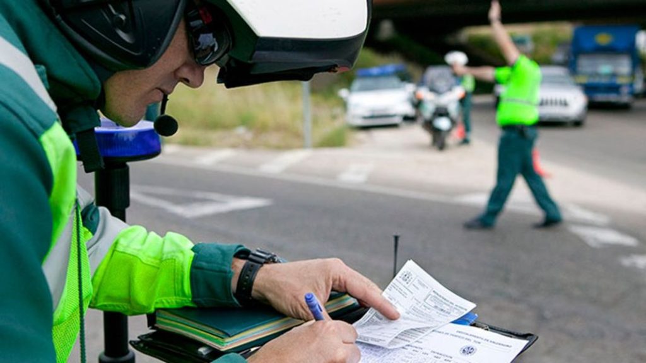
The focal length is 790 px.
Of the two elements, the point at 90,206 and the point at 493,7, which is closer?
the point at 90,206

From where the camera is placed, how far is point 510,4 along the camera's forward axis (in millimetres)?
33375

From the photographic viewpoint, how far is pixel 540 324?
15.9 feet

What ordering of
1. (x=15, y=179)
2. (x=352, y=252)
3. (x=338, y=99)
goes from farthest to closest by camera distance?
(x=338, y=99) → (x=352, y=252) → (x=15, y=179)

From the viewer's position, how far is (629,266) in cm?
630

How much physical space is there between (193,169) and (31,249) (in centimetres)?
1091

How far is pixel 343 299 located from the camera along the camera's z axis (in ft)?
5.41

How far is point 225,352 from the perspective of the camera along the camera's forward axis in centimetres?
140

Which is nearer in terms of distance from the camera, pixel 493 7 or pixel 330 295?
pixel 330 295

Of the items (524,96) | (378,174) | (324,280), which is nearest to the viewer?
(324,280)

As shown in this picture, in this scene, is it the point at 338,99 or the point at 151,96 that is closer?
the point at 151,96

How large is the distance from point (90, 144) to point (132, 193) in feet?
26.2

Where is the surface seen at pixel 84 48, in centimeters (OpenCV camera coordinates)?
(-35, -19, 115)

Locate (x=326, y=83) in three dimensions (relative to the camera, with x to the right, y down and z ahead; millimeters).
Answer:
(118, -3343, 26875)

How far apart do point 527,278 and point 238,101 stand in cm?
1456

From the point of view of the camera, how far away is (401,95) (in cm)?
2003

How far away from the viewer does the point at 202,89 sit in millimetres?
22734

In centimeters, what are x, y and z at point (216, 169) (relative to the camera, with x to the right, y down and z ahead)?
(-159, -17, 1180)

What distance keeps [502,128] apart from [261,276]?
22.1ft

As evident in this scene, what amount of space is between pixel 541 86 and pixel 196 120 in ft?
28.9

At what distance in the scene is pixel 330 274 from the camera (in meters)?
1.63

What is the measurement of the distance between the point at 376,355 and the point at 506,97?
7.04 m

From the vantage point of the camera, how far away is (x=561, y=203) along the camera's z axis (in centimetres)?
929
